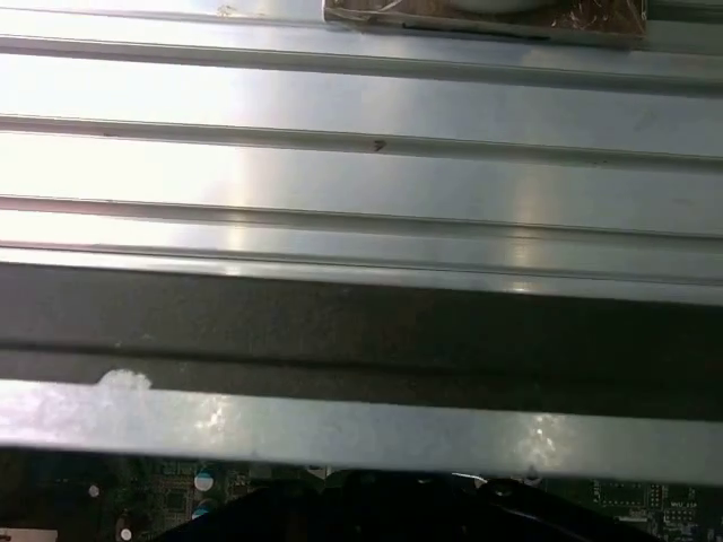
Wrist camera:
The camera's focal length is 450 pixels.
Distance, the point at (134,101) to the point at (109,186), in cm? 4.4 cm
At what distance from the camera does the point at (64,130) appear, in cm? 21.6 cm
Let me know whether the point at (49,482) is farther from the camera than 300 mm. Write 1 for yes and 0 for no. 0
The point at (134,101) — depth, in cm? 21.6 cm
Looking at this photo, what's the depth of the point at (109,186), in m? 0.217 m
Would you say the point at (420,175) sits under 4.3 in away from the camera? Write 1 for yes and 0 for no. 0
